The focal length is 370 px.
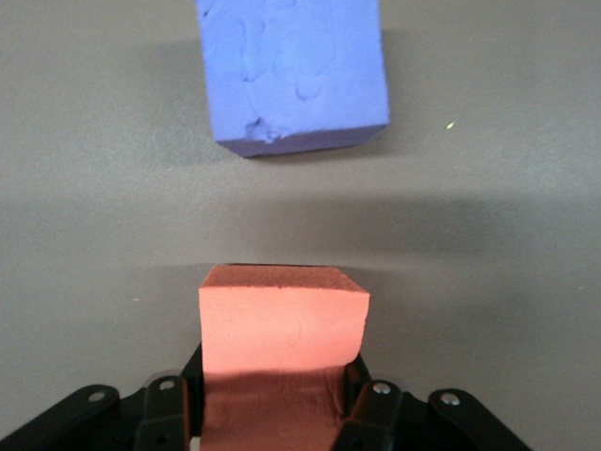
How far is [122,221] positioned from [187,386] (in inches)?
4.09

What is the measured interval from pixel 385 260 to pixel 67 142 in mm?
172

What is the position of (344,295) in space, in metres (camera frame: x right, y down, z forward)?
(0.015, 0.024, 0.124)

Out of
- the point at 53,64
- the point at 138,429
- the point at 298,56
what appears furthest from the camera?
the point at 53,64

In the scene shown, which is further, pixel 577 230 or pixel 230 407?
pixel 577 230

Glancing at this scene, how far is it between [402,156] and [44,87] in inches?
7.14

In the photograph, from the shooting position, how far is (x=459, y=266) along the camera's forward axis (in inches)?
7.47

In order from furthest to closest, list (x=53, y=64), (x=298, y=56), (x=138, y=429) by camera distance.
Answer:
(x=53, y=64), (x=298, y=56), (x=138, y=429)

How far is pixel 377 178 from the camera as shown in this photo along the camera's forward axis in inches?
7.31

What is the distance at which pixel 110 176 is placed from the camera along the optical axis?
18.6 cm

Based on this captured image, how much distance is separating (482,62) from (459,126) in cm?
3.3

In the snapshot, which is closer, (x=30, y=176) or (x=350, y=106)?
(x=350, y=106)

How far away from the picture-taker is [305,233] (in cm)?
18.9

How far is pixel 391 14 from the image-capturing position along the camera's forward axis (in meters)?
0.178

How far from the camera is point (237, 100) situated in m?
0.125

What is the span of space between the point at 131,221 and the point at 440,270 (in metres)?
0.161

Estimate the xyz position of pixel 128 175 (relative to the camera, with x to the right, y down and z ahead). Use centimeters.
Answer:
(-8.7, -2.5, 18.6)

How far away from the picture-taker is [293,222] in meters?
0.188

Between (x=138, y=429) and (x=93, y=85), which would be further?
(x=93, y=85)

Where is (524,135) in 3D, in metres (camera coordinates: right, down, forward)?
(0.113, -0.045, 0.183)

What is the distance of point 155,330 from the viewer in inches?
7.64

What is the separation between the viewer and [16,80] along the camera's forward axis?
18.2 cm

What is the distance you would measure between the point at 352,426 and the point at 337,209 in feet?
0.374
